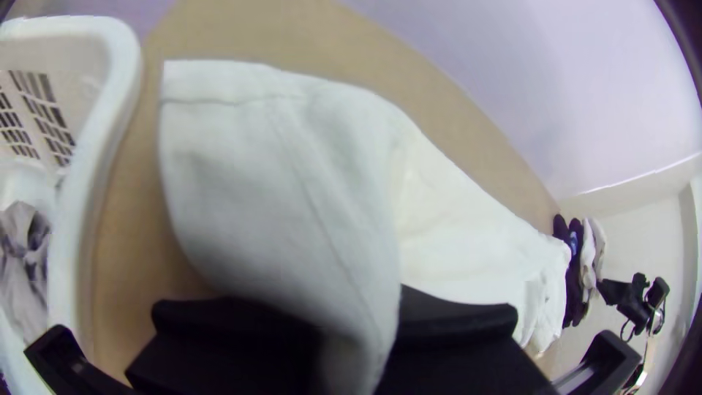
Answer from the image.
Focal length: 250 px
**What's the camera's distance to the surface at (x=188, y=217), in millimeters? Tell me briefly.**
Estimated at 91 mm.

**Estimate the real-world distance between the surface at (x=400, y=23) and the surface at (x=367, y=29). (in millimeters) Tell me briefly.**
Somewhere around 160 mm.

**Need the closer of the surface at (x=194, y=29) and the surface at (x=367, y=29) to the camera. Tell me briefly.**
Going with the surface at (x=194, y=29).

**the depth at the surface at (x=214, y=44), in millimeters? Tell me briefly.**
Estimated at 118 mm.

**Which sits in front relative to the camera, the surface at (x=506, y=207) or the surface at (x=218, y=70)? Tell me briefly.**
It's the surface at (x=218, y=70).

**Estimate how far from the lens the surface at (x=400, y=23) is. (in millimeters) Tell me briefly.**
Depth: 300 mm.

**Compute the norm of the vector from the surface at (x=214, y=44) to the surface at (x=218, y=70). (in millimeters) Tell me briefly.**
Around 26 mm.

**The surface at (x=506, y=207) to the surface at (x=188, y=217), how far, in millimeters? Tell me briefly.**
Just about 358 mm.

